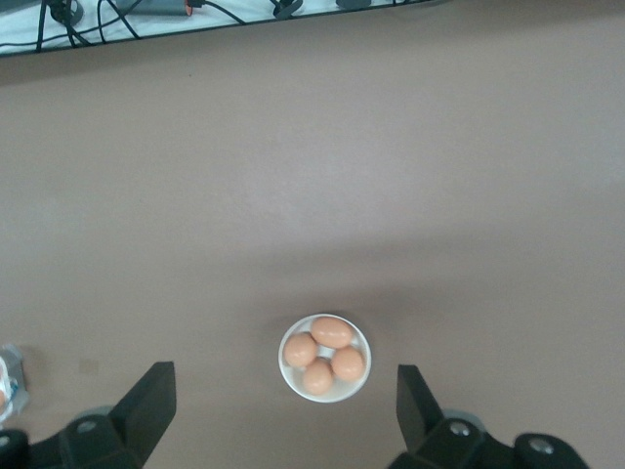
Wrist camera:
distance camera to the white bowl seen at (286, 373) = 50.3 cm.
the point at (421, 18) z-depth = 50.5 cm.
the point at (80, 23) depth estimate = 52.1 cm.
the point at (214, 44) distance from viewpoint = 51.9 cm.
the point at (512, 25) depth from viewpoint = 50.1 cm.
the point at (314, 109) z distance from camera = 52.0 cm.
